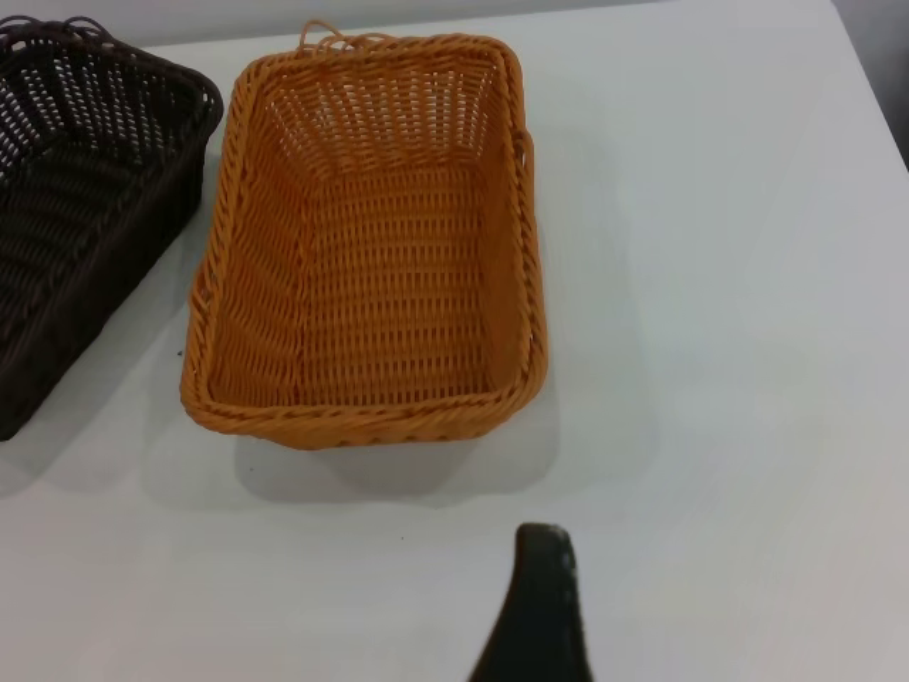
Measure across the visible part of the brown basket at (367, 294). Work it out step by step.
Actual size: about 20.1 cm
Edges: (212, 229), (537, 252)
Apparent size = sqrt((537 - 212)^2 + (252 - 229)^2) = 326 px
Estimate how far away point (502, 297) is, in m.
0.53
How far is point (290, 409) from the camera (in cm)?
45.2
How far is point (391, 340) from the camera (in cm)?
57.0
